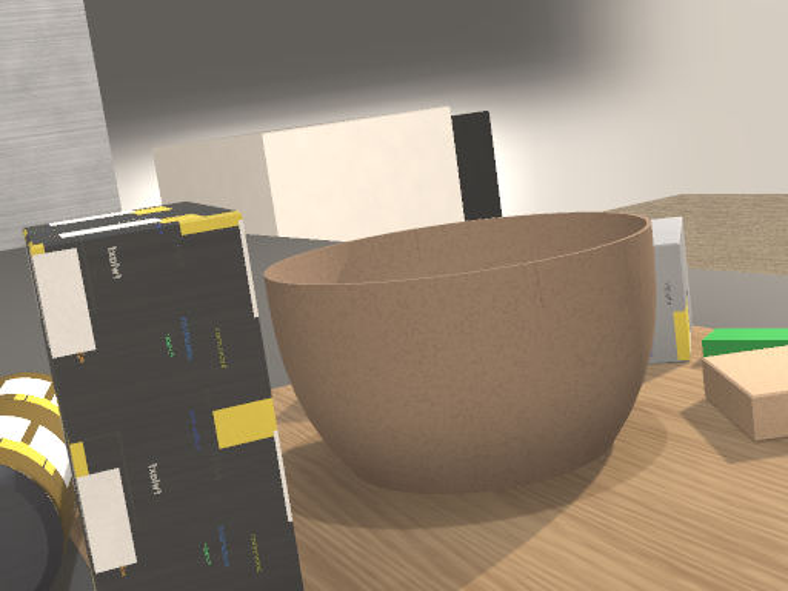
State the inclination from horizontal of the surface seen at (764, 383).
0°
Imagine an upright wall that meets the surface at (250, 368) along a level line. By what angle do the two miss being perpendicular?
90°
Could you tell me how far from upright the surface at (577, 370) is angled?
12°
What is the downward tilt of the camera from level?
10°
